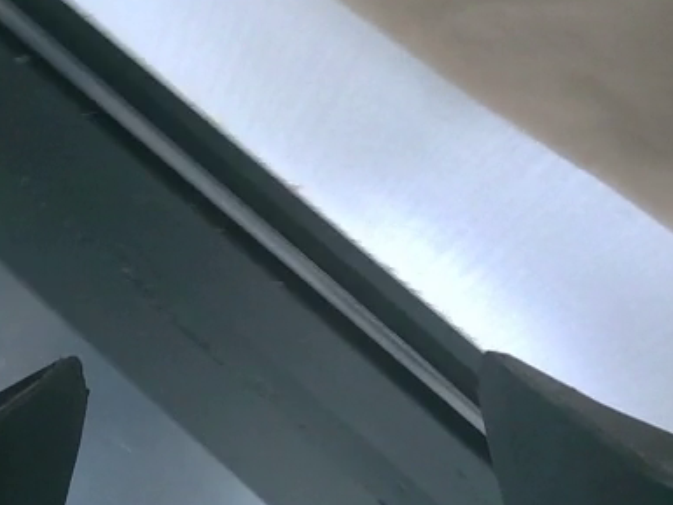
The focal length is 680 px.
the spot at x=338, y=442 camera distance (inches)	12.2
direct distance the spot at x=338, y=442–the spot at x=4, y=145 (inches)	8.2
distance camera to the spot at x=165, y=7 (inches)	9.4
depth to the spot at x=243, y=245 (inches)	10.9
